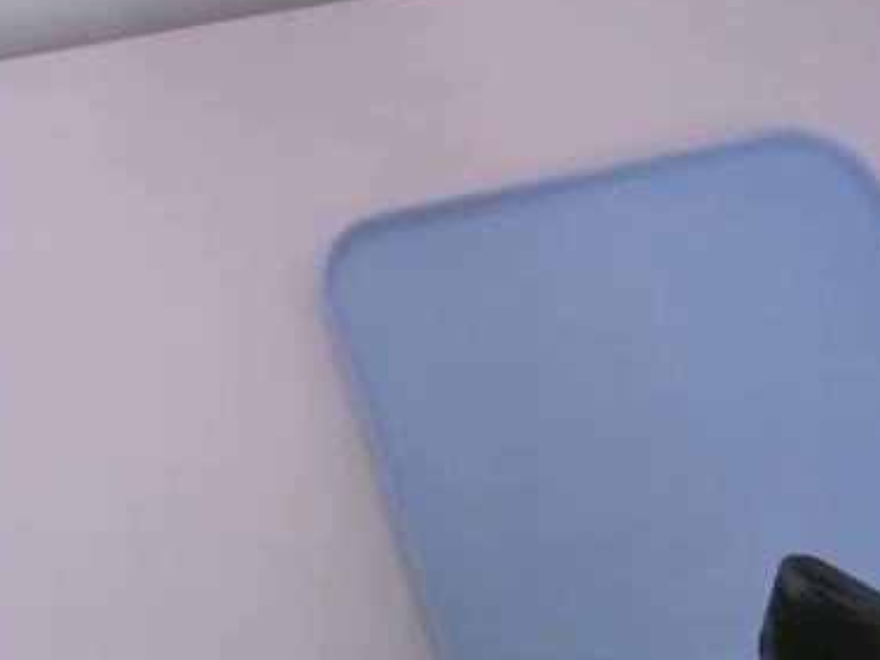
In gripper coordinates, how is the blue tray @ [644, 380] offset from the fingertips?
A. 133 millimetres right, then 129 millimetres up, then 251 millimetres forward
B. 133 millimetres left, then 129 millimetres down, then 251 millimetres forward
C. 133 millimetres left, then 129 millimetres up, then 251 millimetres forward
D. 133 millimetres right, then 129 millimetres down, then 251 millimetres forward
D
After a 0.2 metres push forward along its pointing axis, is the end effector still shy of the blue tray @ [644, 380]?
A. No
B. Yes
B
